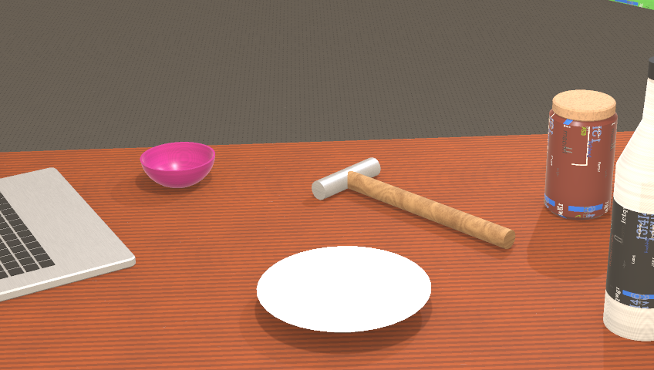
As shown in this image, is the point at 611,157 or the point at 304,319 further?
the point at 611,157

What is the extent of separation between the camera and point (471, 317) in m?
1.306

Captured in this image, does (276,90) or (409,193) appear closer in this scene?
(409,193)

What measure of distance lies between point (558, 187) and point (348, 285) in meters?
0.327

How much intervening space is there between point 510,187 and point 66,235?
0.600 m

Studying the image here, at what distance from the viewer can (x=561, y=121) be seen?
147.7 centimetres

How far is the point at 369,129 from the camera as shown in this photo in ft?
12.583

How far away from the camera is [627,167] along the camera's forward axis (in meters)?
1.195

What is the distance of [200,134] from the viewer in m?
3.829

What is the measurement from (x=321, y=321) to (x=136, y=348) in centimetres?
20.4

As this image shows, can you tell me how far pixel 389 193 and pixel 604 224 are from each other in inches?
11.07

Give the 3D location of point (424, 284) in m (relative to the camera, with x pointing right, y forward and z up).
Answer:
(0.110, 1.332, -0.113)

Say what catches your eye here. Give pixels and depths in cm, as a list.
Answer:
- hammer (409, 202): 153.8 cm
- plate (344, 289): 136.4 cm

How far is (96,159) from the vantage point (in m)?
1.744

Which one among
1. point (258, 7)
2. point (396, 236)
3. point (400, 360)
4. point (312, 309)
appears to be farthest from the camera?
point (258, 7)

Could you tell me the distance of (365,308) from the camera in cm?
132.3

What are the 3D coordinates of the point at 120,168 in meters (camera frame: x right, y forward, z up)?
(-0.300, 1.713, 0.024)

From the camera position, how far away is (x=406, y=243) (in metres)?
1.475
